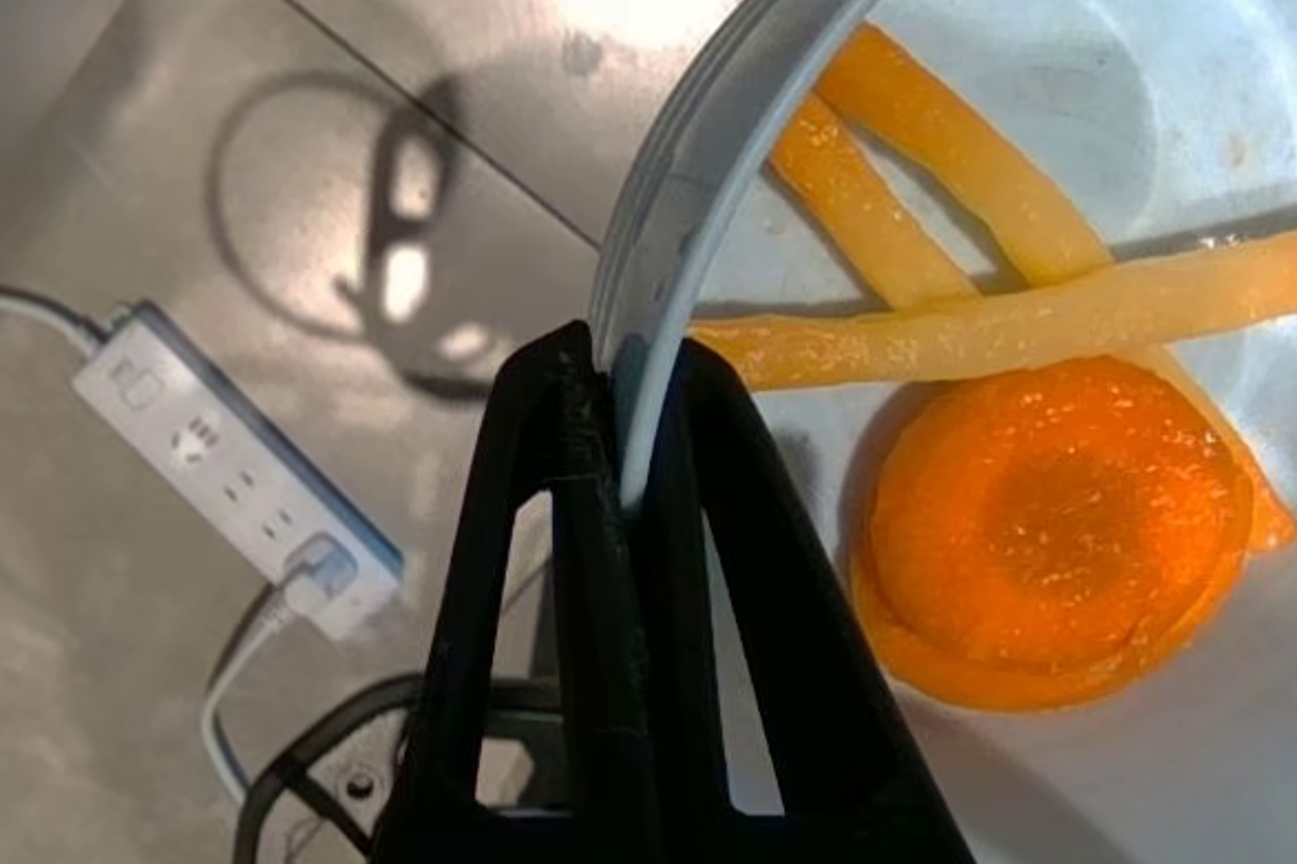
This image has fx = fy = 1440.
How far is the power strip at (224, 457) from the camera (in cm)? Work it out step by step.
Physical size ≈ 21.2 cm
Edges: (107, 340), (377, 610)
Size in pixels = √((377 − 107)² + (610 − 340)²) = 382 px
Distance = focal length × physical size / size in pixels = 1440 × 21.2 / 382 = 79.9 cm
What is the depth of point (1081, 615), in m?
0.202
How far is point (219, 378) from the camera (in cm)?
80.5
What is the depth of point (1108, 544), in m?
0.200
